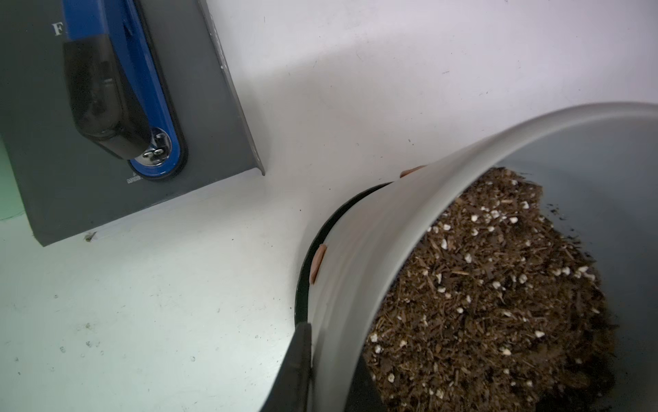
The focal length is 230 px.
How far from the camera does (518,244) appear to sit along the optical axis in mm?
125

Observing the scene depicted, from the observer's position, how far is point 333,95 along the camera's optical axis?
0.789 ft

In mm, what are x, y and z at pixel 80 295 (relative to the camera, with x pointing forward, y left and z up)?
(208, 221, -78)

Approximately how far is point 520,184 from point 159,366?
30.6 cm

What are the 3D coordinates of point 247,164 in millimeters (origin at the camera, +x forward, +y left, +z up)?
(189, 63, 30)

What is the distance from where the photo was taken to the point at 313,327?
0.296 feet

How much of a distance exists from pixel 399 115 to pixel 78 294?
0.35 meters

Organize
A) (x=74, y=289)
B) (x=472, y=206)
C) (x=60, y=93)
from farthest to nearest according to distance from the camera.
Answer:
(x=74, y=289) → (x=60, y=93) → (x=472, y=206)

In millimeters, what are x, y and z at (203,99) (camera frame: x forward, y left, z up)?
(189, 100, 79)

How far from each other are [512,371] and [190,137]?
0.848ft

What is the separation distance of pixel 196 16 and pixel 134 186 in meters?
0.14

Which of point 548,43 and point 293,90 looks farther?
point 548,43

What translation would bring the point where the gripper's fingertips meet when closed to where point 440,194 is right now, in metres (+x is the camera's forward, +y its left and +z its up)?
(-0.038, -0.029, 0.052)

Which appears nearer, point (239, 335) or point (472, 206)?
point (472, 206)

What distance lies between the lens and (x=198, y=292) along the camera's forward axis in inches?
8.53

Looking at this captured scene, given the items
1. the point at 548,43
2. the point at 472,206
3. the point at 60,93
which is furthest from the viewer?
the point at 548,43

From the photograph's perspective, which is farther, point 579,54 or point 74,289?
point 579,54

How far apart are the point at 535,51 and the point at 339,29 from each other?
22.7cm

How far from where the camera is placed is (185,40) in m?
0.19

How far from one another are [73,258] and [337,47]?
31.7 cm

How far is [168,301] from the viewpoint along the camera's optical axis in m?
0.21

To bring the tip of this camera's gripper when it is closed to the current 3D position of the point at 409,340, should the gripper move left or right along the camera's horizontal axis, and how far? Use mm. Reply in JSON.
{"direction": "right", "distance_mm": 44}

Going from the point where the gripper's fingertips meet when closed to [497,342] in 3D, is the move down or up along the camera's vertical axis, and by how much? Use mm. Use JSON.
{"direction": "down", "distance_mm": 21}

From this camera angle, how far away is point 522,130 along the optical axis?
0.06 metres

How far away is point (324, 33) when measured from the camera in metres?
0.24

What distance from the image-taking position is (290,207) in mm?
229

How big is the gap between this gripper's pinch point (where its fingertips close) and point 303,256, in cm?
13.3
